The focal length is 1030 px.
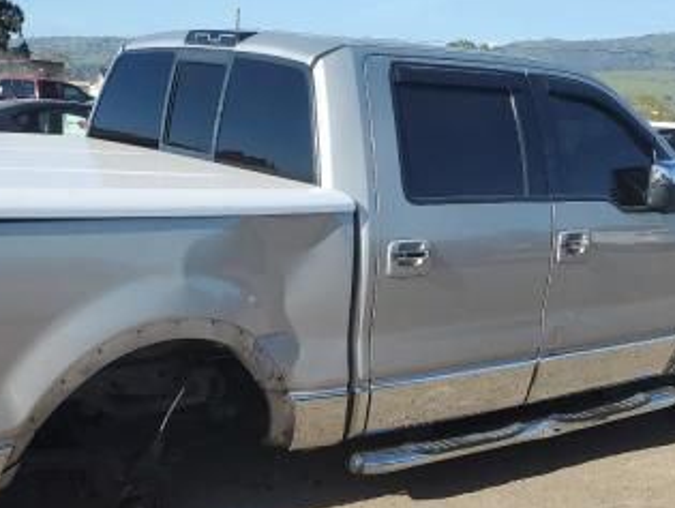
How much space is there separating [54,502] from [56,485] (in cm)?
13

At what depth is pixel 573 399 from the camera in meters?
5.50

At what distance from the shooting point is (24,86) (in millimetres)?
28127

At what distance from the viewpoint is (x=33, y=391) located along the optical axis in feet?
9.98

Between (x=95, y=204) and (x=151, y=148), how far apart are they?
176 cm

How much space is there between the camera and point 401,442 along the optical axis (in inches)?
186

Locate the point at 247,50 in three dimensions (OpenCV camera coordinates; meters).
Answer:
(-0.38, -0.84, 4.32)

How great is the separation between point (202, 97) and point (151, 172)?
889 mm

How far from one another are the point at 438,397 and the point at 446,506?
59 centimetres

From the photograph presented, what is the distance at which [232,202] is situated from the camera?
3443mm

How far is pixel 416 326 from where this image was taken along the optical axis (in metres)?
4.09

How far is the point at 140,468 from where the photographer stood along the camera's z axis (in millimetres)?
3738

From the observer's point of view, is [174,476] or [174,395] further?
[174,476]

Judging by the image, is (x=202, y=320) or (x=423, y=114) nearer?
(x=202, y=320)

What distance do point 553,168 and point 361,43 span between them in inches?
43.0

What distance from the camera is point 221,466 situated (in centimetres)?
475

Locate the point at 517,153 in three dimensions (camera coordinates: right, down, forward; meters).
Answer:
(0.75, -0.42, 4.56)

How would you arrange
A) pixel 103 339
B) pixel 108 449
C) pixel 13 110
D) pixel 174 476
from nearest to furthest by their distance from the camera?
1. pixel 103 339
2. pixel 108 449
3. pixel 174 476
4. pixel 13 110

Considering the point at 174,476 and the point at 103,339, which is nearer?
the point at 103,339

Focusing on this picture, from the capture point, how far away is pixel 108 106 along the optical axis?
206 inches

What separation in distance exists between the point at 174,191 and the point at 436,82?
1.39 m

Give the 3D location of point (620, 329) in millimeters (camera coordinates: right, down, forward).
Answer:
(1323, 361, 5080)

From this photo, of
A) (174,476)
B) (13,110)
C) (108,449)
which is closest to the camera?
(108,449)
